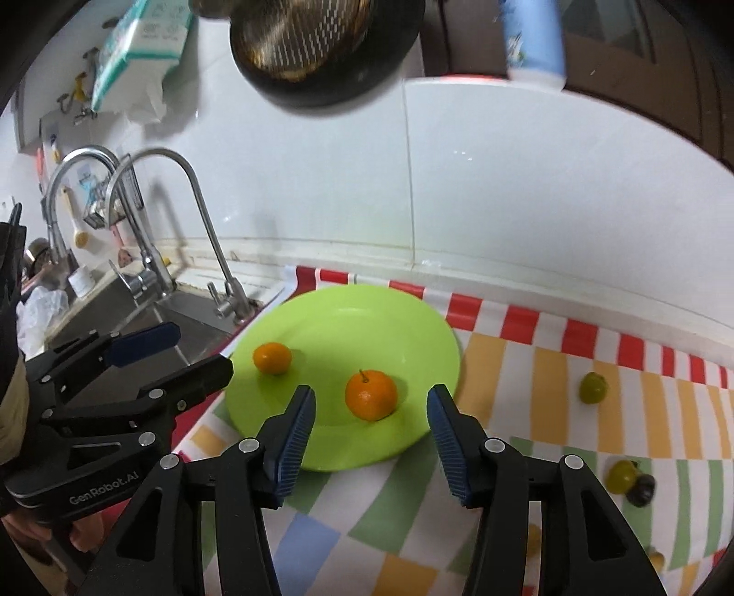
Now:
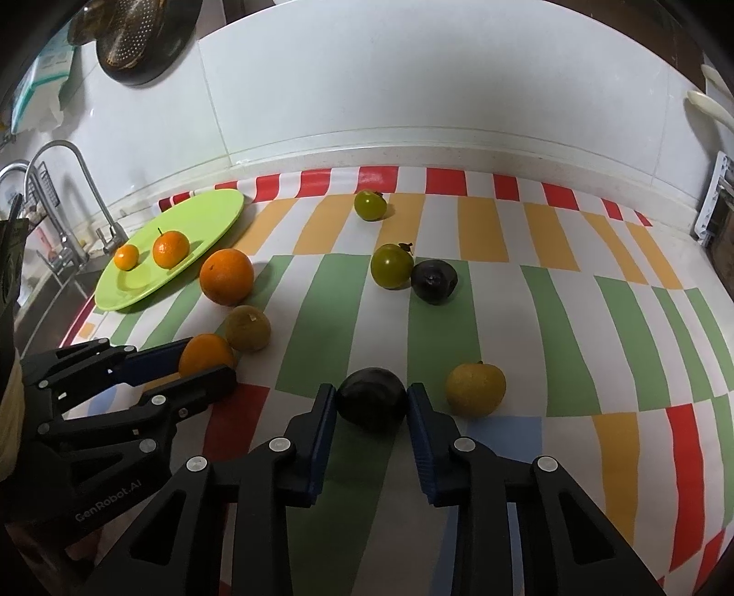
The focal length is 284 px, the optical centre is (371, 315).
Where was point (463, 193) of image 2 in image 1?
[642, 367]
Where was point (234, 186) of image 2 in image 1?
[419, 294]
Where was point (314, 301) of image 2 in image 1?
hidden
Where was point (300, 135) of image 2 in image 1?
[514, 261]
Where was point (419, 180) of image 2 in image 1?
[613, 347]
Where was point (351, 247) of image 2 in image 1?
[581, 439]
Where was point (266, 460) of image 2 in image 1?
on the gripper
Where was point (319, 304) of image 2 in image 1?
hidden
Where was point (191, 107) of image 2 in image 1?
[375, 169]
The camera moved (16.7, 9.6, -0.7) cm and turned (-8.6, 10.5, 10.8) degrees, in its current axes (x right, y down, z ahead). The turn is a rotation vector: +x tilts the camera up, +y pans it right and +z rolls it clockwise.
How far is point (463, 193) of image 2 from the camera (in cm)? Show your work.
In image 1: (642, 367)
Lens distortion: too large to triangulate
Depth by eye: about 26.0 cm
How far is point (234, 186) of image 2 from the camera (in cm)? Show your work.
In image 1: (419, 294)
Lens distortion: too large to triangulate
Depth by eye: about 31.4 cm
